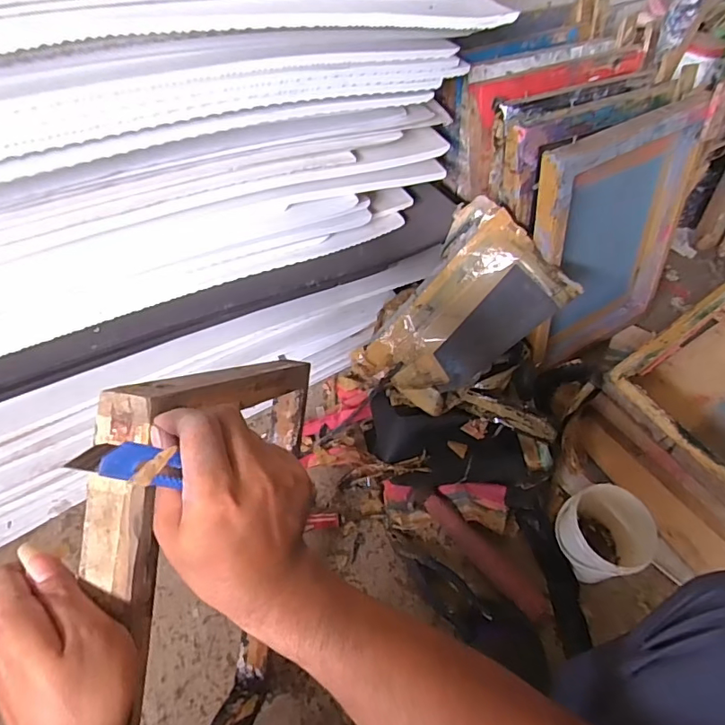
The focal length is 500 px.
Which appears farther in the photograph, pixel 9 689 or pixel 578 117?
pixel 578 117

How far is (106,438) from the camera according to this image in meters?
0.329

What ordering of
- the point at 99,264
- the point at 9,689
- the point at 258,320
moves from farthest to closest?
the point at 258,320 → the point at 99,264 → the point at 9,689

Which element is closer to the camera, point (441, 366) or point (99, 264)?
point (99, 264)

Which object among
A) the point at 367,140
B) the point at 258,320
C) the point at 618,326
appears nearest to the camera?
the point at 367,140

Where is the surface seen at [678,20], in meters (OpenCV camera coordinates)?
(0.584, -0.632, 0.860)

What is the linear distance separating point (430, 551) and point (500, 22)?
28.94 inches

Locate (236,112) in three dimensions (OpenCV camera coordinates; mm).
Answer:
(-137, -276, 547)

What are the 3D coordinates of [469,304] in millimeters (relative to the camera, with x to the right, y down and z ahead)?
(176, -95, 799)

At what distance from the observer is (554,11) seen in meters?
0.851

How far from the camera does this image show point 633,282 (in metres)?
0.973

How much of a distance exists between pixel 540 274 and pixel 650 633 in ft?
1.655

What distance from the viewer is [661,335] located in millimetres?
873

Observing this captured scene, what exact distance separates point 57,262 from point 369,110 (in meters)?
0.430

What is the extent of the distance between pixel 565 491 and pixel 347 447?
37.6 cm

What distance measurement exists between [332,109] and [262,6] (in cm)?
14.1

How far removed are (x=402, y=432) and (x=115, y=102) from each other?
584mm

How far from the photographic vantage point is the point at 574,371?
3.012 ft

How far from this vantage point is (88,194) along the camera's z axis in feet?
1.857

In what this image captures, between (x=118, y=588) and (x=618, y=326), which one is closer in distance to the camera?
(x=118, y=588)

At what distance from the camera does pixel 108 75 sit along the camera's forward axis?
474 mm

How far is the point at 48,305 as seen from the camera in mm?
649

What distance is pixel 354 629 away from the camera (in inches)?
12.84
